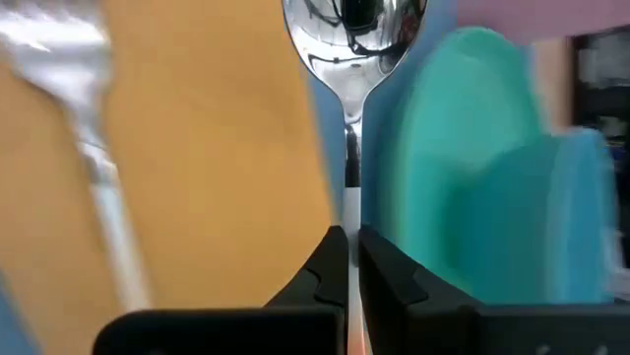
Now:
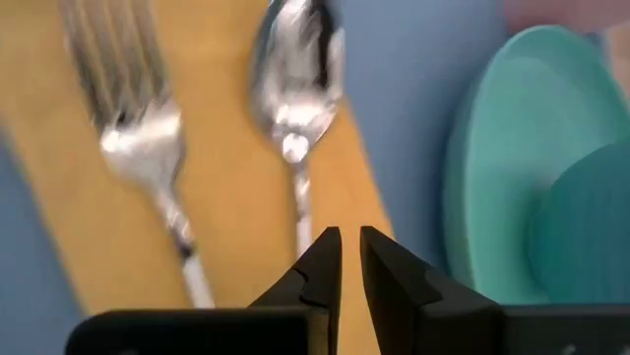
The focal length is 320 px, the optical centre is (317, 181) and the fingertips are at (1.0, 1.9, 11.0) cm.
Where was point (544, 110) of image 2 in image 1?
[478, 107]
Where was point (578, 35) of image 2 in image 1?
[510, 42]
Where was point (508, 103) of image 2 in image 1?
[449, 94]
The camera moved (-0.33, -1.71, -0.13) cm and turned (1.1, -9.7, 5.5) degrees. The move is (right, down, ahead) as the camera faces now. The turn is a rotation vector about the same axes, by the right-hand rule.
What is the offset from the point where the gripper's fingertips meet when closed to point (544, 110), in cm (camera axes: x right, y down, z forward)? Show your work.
In image 1: (478, 107)
Lens distortion: small
With the camera's turn undone = (478, 107) rotated by (-1.1, 9.7, -5.5) degrees = (543, 87)
Parallax in y = 87 - 110 = -23 px
Pixels from centre = 87 - 181 = -94 px
Depth = (focal length * move down - pixels from centre * move ahead) / parallax = (320 * (-1.71) - (-94) * (-0.13)) / (-23) = (-547.2 - 12.22) / (-23) = -559.42 / (-23) = 24.3 cm
Right of the camera ~ 17.5 cm
Down from the camera ~ -5.4 cm
From the fingertips = (right, down, depth) - fingertips = (17.5, -5.4, 24.3) - (1.0, 1.9, 11.0) = (16.5, -7.3, 13.3) cm
Between the fingers? no
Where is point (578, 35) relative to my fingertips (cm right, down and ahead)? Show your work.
In image 1: (510, 42)
Lens distortion: small
With the camera's turn undone = (510, 42) rotated by (-1.1, 9.7, -5.5) degrees = (574, 10)
Parallax in y = 10 - 35 = -25 px
Pixels from centre = 10 - 181 = -171 px
Depth = (focal length * move down - pixels from centre * move ahead) / parallax = (320 * (-1.71) - (-171) * (-0.13)) / (-25) = (-547.2 - 22.23) / (-25) = -569.43 / (-25) = 22.8 cm
Right of the camera ~ 18.8 cm
Down from the camera ~ -10.5 cm
From the fingertips = (right, down, depth) - fingertips = (18.8, -10.5, 22.8) - (1.0, 1.9, 11.0) = (17.8, -12.4, 11.8) cm
Between the fingers? no
